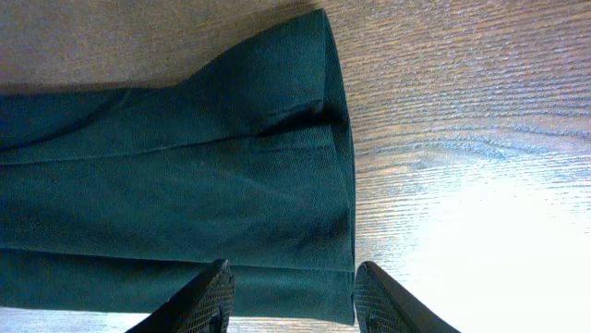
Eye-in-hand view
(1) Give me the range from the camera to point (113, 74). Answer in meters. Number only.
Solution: 0.207
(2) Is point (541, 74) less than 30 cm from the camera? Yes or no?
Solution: Yes.
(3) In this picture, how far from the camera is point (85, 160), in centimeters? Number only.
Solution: 21.8
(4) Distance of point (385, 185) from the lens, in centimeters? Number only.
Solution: 18.4
